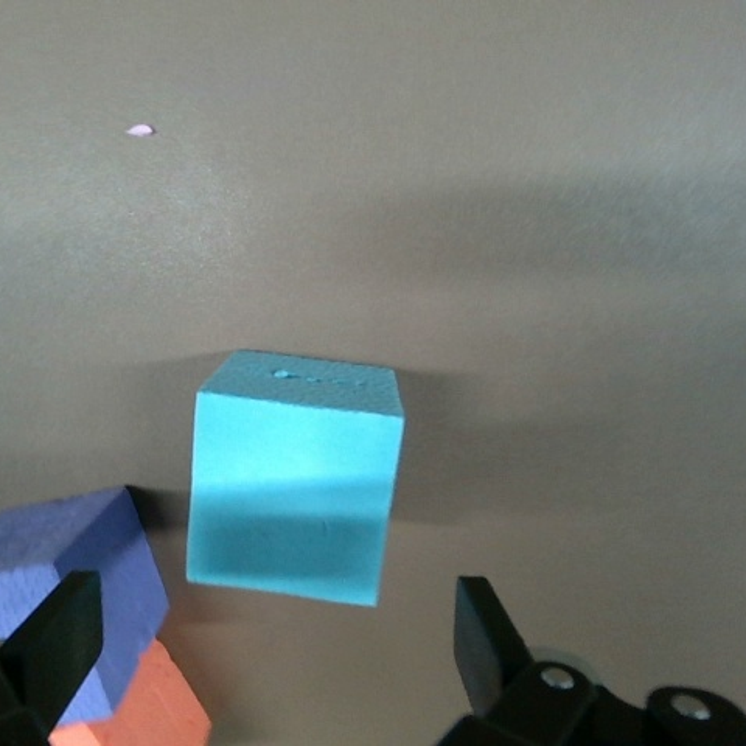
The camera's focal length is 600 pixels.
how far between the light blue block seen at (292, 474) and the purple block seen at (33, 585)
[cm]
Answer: ~9.3 cm
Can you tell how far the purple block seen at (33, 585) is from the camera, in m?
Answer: ~0.191 m
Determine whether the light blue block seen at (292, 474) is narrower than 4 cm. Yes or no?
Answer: no
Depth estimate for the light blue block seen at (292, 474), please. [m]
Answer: ~0.176 m
